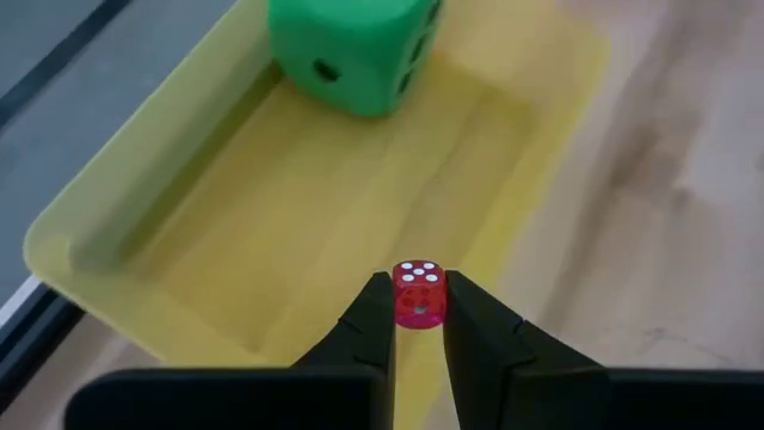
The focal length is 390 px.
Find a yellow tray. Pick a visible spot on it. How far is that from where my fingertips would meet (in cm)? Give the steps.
Where the fingertips would meet: pixel (421, 286), depth ≈ 11.0 cm
Yellow tray: pixel (219, 232), depth ≈ 23.8 cm
Ahead = object depth - fingertip depth = 23.8 - 11.0 = 12.8 cm
Right of the fingertips ≈ -11.3 cm
Down from the fingertips ≈ -1.1 cm
Total distance = sqrt(ahead^2 + right^2 + down^2) = sqrt(12.8^2 + (-11.3)^2 + (-1.1)^2) = 17.1 cm
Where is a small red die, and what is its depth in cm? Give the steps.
Location: (420, 282)
Edges: (418, 261), (422, 328)
Size in pixels = sqrt((422 - 418)^2 + (328 - 261)^2) = 67 px
Real size ≈ 1.7 cm
Depth = focal length * real size / size in pixels = 390 * 1.7 / 67 = 9.9 cm
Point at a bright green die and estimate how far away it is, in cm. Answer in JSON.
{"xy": [349, 43], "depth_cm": 19.2}
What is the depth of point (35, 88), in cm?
117.5
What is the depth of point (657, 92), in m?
0.279
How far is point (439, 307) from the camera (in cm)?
9.7
